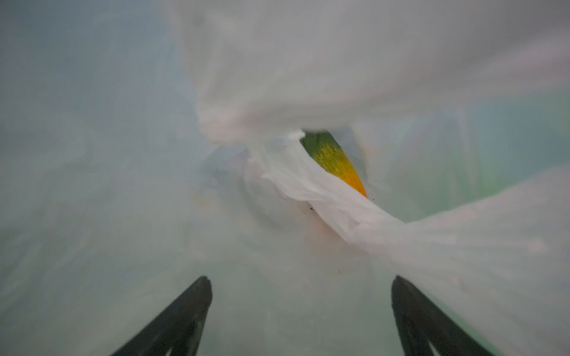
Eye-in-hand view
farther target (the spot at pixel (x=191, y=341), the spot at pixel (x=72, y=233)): The spot at pixel (x=72, y=233).
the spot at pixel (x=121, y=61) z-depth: 24.3 cm.
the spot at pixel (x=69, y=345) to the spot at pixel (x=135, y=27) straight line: 34.7 cm.
